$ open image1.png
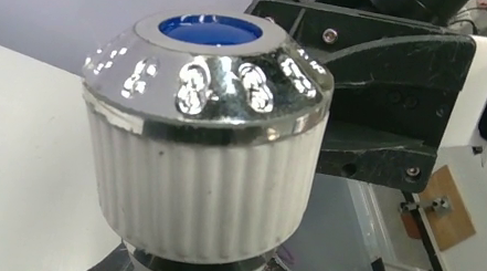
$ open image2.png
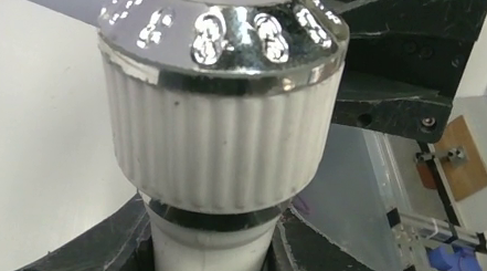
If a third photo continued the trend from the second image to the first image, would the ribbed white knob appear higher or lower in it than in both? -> Lower
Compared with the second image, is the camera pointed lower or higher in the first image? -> Higher
